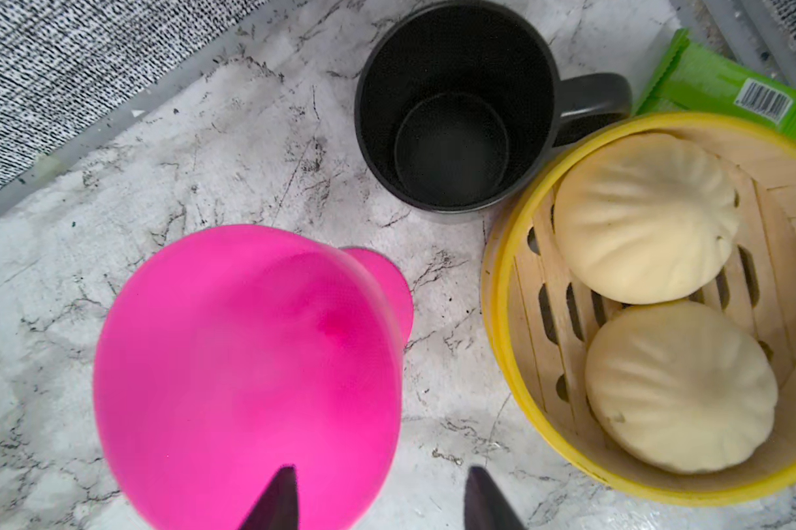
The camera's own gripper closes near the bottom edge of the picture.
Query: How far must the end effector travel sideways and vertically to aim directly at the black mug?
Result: Right by 4.8 centimetres, up by 4.1 centimetres
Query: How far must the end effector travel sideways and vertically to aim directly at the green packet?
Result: Right by 16.9 centimetres, up by 5.7 centimetres
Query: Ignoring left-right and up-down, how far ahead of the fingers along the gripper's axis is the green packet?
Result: 18.9 centimetres
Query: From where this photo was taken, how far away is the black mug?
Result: 26.4 centimetres
